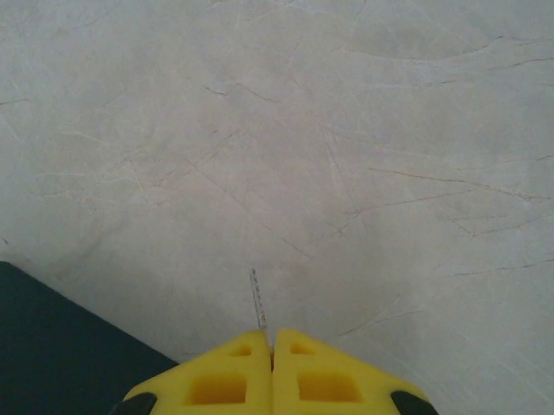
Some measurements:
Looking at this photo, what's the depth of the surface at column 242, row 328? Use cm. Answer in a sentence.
The distance between the lens and the surface at column 242, row 328 is 14.6 cm.
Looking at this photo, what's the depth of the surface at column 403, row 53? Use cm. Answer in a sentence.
The distance between the lens and the surface at column 403, row 53 is 14.2 cm.
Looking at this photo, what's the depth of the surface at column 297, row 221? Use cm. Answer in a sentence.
The distance between the lens and the surface at column 297, row 221 is 14.5 cm.
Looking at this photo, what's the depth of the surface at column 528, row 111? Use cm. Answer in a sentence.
The distance between the lens and the surface at column 528, row 111 is 13.4 cm.
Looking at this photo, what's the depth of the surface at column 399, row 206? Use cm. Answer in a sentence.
The distance between the lens and the surface at column 399, row 206 is 13.9 cm.
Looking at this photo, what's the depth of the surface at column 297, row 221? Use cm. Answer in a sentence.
The distance between the lens and the surface at column 297, row 221 is 14.5 cm.
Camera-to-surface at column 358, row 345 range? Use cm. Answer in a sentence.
The distance from the camera to the surface at column 358, row 345 is 13.8 cm.
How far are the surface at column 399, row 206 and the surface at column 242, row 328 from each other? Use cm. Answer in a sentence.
The vector from the surface at column 399, row 206 to the surface at column 242, row 328 has a length of 7.6 cm.
